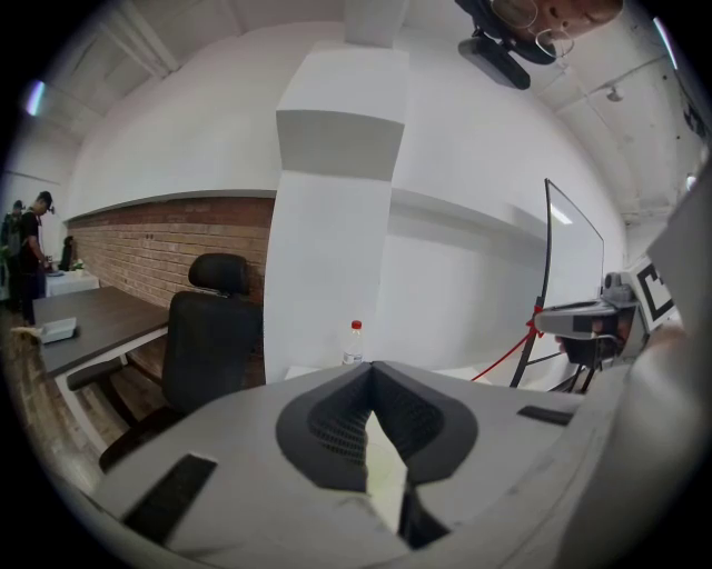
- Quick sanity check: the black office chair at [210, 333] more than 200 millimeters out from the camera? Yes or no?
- yes
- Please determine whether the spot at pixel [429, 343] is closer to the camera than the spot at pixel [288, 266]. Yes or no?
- no
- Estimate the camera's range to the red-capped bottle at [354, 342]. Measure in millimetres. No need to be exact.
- approximately 491 millimeters
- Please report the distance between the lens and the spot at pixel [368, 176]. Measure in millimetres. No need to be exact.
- approximately 520 millimeters
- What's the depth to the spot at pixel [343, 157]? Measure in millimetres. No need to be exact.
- approximately 469 millimeters
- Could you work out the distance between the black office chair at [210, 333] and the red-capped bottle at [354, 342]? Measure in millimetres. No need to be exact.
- approximately 601 millimeters
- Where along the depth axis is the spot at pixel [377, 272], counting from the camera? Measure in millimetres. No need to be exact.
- approximately 557 millimeters
